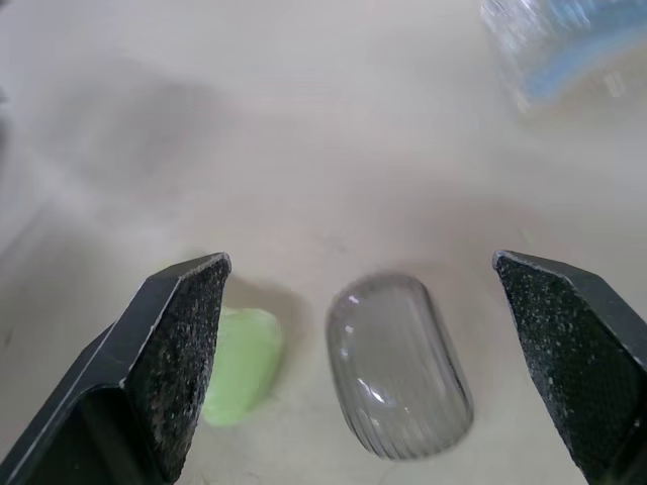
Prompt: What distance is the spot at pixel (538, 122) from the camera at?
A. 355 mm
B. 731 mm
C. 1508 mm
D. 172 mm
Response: D

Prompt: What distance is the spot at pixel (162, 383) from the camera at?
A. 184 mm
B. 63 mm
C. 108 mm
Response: B

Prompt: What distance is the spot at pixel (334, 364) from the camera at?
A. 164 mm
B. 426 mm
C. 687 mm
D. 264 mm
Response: A

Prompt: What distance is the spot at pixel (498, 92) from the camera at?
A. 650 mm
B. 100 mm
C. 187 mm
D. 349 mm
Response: C

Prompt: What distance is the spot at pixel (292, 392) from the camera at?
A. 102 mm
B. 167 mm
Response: B

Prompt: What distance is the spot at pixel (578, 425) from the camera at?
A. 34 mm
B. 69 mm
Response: B

